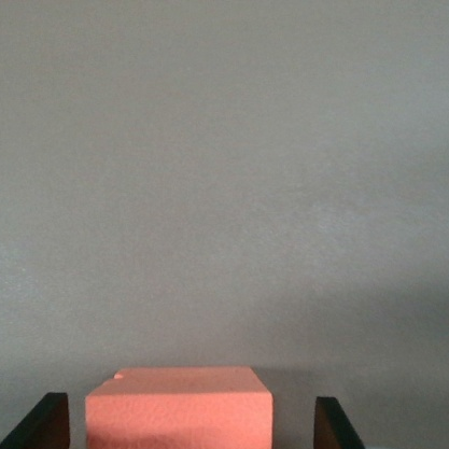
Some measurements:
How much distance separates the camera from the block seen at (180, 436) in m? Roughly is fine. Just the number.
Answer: 0.13
